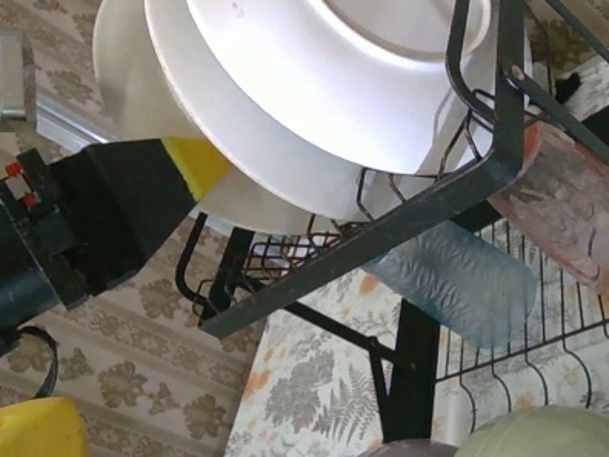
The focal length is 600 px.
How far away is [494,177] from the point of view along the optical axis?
23.4 centimetres

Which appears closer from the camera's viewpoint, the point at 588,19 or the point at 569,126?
the point at 569,126

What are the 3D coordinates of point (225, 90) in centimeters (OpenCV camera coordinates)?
(-3.4, -6.0, 26.4)

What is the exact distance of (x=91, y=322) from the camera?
3.042ft

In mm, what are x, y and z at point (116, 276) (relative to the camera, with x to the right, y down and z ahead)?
(-86, 22, 292)

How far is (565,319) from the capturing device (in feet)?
1.542

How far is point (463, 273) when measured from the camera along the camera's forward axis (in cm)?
45.6

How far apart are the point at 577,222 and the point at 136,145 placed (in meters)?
0.281

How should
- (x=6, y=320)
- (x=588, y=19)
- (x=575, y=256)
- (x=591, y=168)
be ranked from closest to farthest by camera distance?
(x=6, y=320), (x=591, y=168), (x=575, y=256), (x=588, y=19)

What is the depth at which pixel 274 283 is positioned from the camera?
0.336 m

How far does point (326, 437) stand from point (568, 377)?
0.323 meters

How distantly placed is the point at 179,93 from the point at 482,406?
1.246 ft

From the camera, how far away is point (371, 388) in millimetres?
659

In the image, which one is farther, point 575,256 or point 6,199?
point 575,256

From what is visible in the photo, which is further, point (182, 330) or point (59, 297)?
point (182, 330)

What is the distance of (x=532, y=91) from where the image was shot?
25.4 cm

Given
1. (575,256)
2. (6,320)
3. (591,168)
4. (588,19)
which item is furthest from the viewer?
(588,19)

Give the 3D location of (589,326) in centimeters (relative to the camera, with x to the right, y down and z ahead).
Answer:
(21.4, 7.4, 43.3)

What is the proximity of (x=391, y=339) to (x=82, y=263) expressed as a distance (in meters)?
0.442

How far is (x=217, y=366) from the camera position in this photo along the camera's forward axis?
100.6 centimetres

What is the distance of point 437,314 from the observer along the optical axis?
0.483 meters

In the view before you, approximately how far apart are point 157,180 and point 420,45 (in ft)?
0.486

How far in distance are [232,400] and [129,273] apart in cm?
75.3
